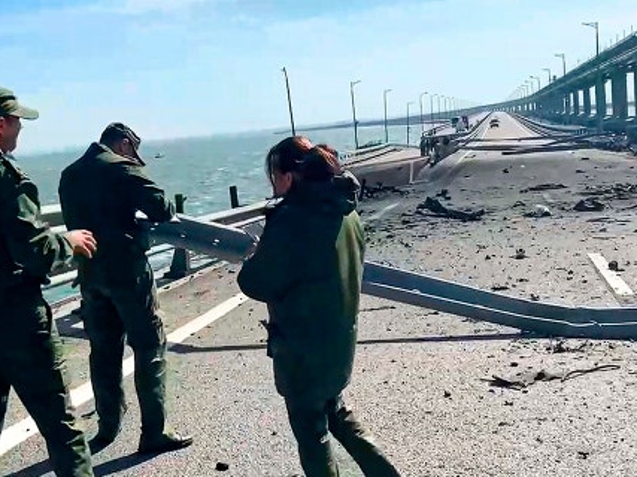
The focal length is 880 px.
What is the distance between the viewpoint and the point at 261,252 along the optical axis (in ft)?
11.2

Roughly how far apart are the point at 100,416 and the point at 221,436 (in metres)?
0.70

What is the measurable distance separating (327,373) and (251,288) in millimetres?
453

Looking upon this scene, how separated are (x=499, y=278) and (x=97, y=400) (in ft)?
19.3

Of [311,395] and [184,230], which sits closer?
[311,395]

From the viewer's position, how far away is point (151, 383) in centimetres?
486

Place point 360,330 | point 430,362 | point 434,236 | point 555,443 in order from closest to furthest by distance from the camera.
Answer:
point 555,443, point 430,362, point 360,330, point 434,236

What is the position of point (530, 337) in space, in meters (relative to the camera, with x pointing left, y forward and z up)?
(-1.62, 6.83, -0.76)

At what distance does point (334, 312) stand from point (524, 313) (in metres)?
3.93

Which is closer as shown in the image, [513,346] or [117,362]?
[117,362]

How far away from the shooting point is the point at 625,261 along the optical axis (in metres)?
10.5

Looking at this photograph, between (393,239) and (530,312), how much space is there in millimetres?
6789

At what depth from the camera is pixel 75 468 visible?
375cm

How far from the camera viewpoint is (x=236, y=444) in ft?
15.4

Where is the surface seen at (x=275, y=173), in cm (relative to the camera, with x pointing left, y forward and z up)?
(18, 355, 26)

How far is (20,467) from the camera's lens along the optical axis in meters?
4.53

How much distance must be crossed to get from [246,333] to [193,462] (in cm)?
314

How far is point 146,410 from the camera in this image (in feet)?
15.6

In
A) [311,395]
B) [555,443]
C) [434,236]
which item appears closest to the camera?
[311,395]

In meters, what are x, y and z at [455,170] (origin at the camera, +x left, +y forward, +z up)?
(-4.26, 27.57, 2.11)

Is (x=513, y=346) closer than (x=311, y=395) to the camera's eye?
No

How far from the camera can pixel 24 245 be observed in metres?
3.54

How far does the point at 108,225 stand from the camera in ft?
15.8
